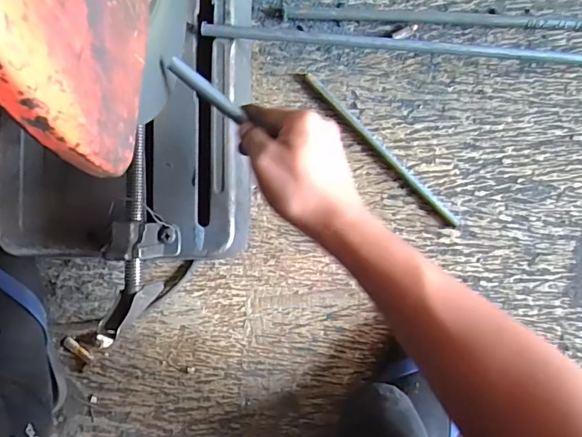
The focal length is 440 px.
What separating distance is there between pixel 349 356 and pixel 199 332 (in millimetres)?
181

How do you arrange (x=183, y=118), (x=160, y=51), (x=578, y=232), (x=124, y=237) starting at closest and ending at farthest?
(x=160, y=51) < (x=124, y=237) < (x=183, y=118) < (x=578, y=232)

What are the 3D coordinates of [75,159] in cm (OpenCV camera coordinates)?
(-10.0, -2.7, 20.8)

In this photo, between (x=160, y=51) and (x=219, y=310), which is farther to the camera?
(x=219, y=310)

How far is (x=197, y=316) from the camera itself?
0.530 metres

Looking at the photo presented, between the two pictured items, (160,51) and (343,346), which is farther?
(343,346)

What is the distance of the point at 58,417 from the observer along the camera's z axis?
1.741 feet

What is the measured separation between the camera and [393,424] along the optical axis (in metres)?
0.325

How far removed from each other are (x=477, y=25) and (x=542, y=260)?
0.953 ft

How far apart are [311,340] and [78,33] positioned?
1.379 feet

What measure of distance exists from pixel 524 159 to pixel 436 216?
0.408ft

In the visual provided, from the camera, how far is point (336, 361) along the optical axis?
1.718 feet

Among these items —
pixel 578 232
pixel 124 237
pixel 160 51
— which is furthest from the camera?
pixel 578 232

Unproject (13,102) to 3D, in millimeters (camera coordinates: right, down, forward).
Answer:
(-104, -44, 169)

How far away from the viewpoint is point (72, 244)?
468 millimetres

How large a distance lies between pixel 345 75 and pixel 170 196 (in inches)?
9.85

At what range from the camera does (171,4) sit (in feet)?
1.207

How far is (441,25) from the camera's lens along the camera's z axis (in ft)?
1.725

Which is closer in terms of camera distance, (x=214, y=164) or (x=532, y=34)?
(x=214, y=164)

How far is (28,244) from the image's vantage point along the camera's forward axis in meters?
0.470

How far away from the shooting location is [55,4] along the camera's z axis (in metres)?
0.172

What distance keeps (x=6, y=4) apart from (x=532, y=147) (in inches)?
20.95

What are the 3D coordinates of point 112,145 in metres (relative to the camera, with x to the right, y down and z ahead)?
(-0.088, -0.036, 0.221)
